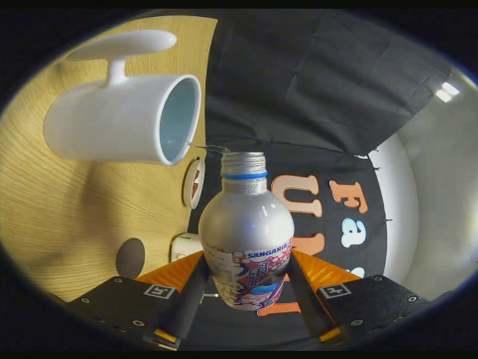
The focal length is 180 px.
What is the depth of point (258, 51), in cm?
49.5
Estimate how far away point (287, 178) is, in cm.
96.7
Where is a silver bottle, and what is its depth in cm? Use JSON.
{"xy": [247, 226], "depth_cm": 9.8}
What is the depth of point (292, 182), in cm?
96.0
